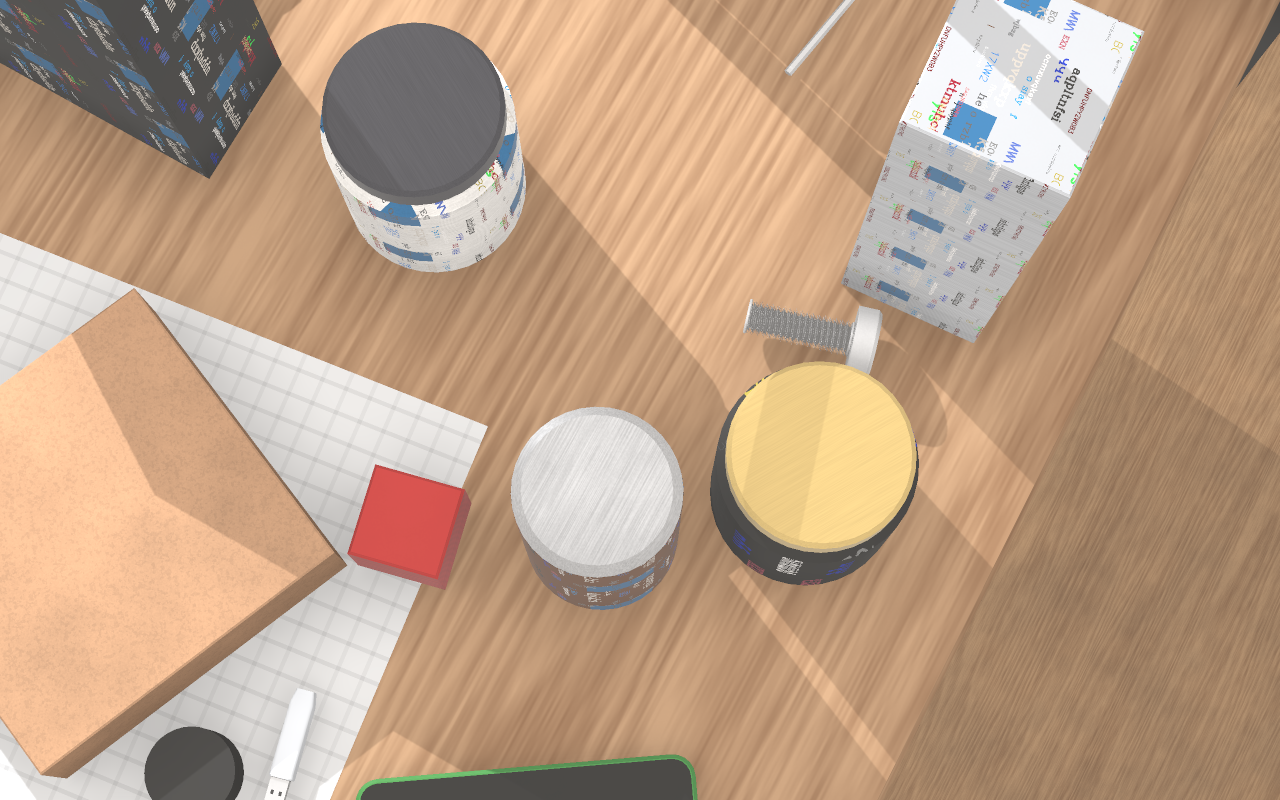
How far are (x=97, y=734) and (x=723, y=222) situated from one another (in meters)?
0.348

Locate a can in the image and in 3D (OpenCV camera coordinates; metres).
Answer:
(598,506), at (-0.016, 0.040, 0.827)

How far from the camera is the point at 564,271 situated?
0.971 metres

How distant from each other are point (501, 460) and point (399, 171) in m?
0.151

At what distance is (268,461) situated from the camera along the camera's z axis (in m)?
0.949

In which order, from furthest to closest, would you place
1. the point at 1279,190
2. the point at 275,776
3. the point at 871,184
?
the point at 1279,190 → the point at 871,184 → the point at 275,776

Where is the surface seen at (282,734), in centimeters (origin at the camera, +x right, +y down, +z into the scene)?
(-15.1, 14.1, 91.9)

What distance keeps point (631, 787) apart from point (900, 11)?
1.218ft

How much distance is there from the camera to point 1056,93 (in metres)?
0.757

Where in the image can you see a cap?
(194, 766)

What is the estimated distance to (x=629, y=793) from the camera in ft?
3.008

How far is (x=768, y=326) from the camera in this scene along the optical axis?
94.6 centimetres

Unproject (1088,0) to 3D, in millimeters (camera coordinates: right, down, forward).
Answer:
(206, -183, 998)

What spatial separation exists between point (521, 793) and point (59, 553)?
21.7cm

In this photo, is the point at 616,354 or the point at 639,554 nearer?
the point at 639,554

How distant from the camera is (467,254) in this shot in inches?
37.33

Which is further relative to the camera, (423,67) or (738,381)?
(738,381)

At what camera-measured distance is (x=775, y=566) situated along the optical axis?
898 millimetres

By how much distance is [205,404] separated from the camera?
91.4 cm
